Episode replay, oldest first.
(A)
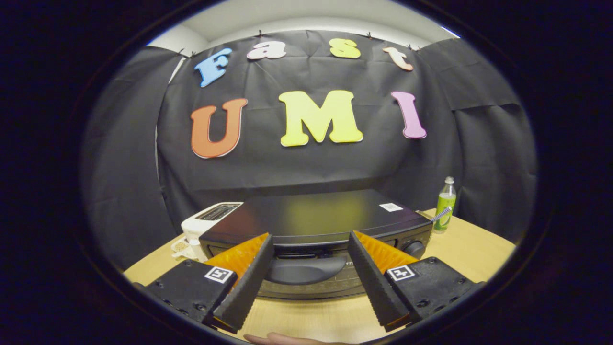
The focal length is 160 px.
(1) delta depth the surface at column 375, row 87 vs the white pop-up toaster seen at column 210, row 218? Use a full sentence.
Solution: The depth gap between the white pop-up toaster seen at column 210, row 218 and the farther surface at column 375, row 87 is 361 millimetres.
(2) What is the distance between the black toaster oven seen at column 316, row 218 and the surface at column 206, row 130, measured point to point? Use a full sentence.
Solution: A straight line from the black toaster oven seen at column 316, row 218 to the surface at column 206, row 130 would be 693 millimetres long.
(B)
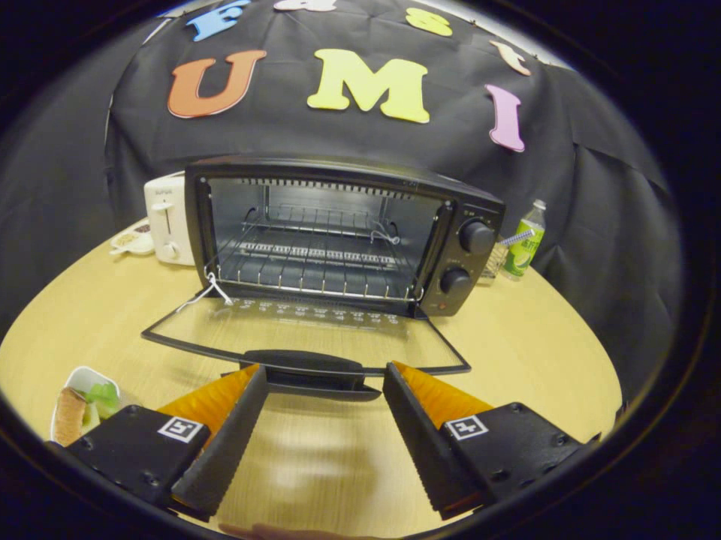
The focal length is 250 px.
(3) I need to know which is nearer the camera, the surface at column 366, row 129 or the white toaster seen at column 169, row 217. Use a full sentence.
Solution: Comparing how far the surface at column 366, row 129 and the white toaster seen at column 169, row 217 are from the camera, the nearer is the white toaster seen at column 169, row 217.
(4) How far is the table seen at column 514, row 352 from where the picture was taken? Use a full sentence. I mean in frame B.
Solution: From the lens, the table seen at column 514, row 352 is about 287 millimetres away.
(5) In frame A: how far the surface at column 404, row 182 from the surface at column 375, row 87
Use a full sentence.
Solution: A straight line from the surface at column 404, row 182 to the surface at column 375, row 87 would be 580 millimetres long.
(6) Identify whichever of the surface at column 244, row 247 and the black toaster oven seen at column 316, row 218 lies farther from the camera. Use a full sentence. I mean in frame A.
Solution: Of the surface at column 244, row 247 and the black toaster oven seen at column 316, row 218, the more remote from the camera is the black toaster oven seen at column 316, row 218.
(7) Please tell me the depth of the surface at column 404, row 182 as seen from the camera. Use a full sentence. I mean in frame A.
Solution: The photo places the surface at column 404, row 182 at a depth of 638 millimetres.
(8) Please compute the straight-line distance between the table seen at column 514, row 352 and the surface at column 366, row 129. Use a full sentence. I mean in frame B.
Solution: The distance from the table seen at column 514, row 352 to the surface at column 366, row 129 is 658 millimetres.
